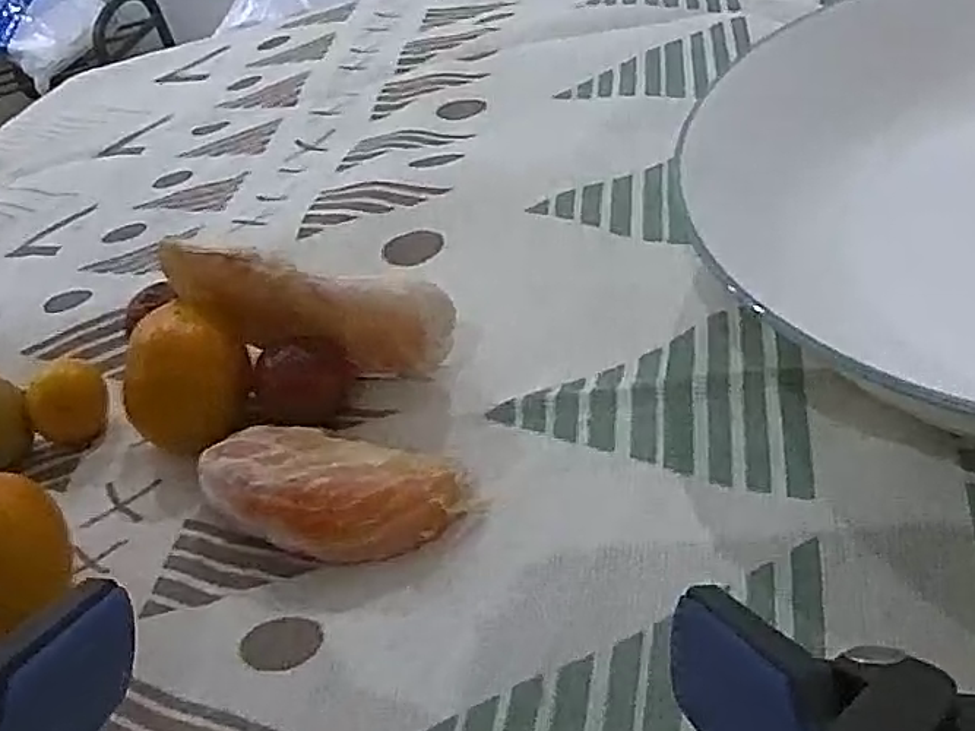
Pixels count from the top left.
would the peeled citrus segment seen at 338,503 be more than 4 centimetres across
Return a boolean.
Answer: false
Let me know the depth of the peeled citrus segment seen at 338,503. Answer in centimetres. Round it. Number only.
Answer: 22
